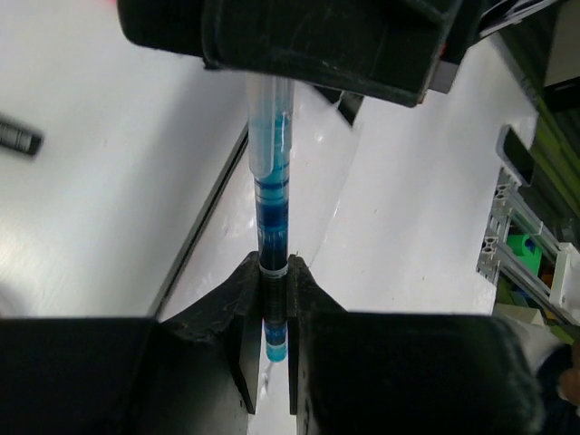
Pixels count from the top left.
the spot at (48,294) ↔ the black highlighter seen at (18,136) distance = 13.2 centimetres
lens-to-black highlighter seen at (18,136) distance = 28.5 centimetres
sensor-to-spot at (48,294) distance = 30.0 centimetres
